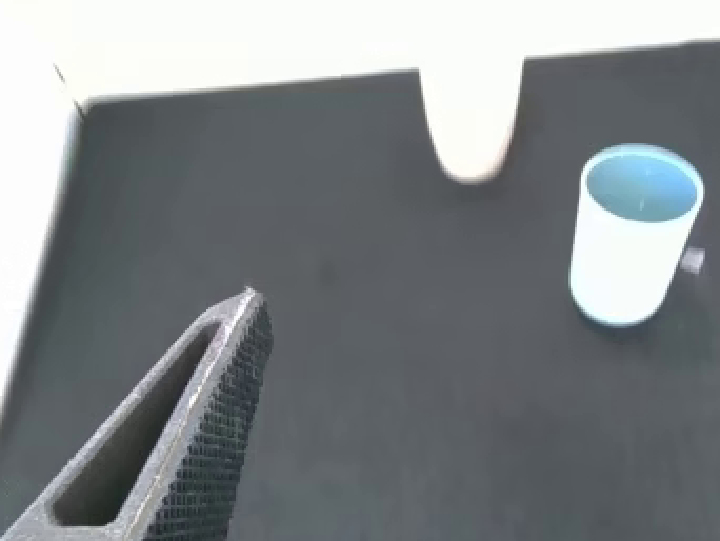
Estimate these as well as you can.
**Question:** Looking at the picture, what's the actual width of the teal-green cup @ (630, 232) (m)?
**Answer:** around 0.065 m

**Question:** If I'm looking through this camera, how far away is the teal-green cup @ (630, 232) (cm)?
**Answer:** around 38.5 cm

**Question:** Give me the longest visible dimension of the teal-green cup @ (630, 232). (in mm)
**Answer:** around 115 mm

